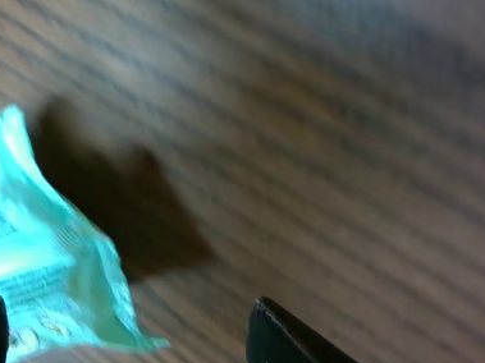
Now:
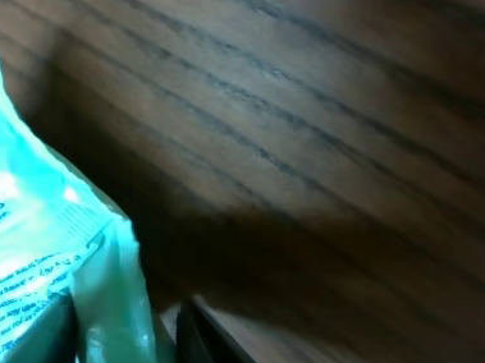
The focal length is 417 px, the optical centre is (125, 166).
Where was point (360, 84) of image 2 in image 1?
[243, 143]
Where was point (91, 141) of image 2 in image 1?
[67, 170]
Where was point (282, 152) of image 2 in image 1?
[199, 180]
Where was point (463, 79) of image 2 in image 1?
[294, 144]
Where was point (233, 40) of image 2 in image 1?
[171, 111]
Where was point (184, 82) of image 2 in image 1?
[138, 134]
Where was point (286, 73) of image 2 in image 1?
[202, 133]
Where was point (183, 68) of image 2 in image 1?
[138, 125]
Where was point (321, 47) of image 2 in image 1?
[223, 120]
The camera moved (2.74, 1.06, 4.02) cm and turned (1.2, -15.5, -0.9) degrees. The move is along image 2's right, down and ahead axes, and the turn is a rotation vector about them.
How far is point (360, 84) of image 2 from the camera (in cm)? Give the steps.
Match in image 1: (243, 143)
Lens distortion: small
Corrected for the turn = (243, 143) rotated by (-1.2, 15.5, 0.9) degrees = (379, 153)
Disparity in y = 153 − 84 = 69 px
Pixels from centre = 153 − 166 = -13 px
Depth = (focal length × move down − pixels from centre × move ahead) / disparity = (417 × 1.06 − (-13) × 4.02) / 69 = (442.02 − (-52.26)) / 69 = 494.28 / 69 = 7.2 cm
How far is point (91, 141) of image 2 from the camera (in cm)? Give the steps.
Match in image 1: (67, 170)
Lens distortion: small
Corrected for the turn = (67, 170) rotated by (-1.2, 15.5, 0.9) degrees = (180, 179)
Disparity in x = 180 − 91 = 89 px
Pixels from centre = 180 − 125 = 55 px
Depth = (focal length × move right − pixels from centre × move ahead) / disparity = (417 × 2.74 − 55 × 4.02) / 89 = (1142.58 − 221.1) / 89 = 921.48 / 89 = 10.4 cm
